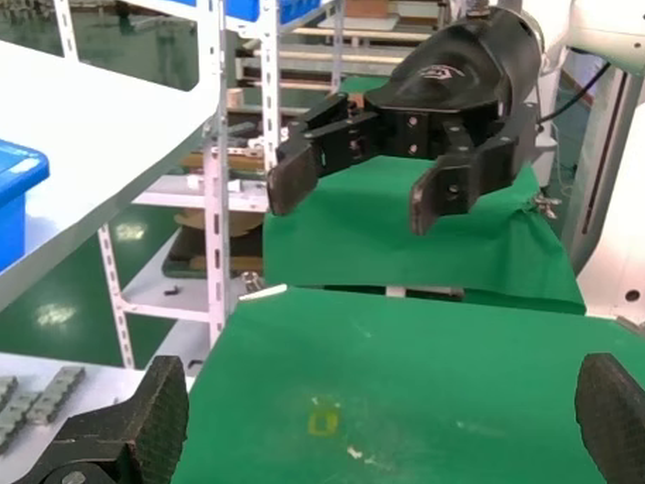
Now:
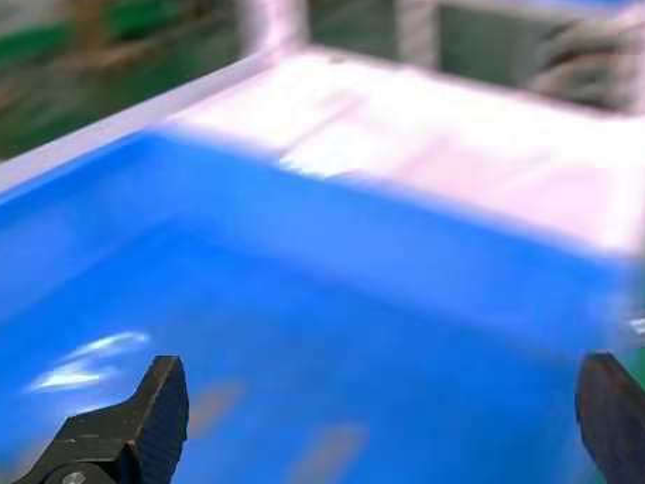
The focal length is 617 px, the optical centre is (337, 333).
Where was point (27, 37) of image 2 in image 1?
out of view
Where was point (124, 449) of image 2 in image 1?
on the gripper
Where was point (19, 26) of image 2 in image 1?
out of view
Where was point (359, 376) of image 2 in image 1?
out of view
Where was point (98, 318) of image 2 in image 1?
out of view
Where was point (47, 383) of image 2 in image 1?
out of view
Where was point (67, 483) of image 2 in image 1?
on the gripper
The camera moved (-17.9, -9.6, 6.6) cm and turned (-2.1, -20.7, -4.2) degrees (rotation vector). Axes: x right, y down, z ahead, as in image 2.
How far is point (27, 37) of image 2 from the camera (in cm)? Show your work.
Match in image 1: out of view, so can't triangulate
Depth ≈ 287.7 cm
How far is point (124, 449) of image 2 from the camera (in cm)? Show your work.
Match in image 1: it moves with the camera, so can't triangulate
Depth ≈ 11.9 cm
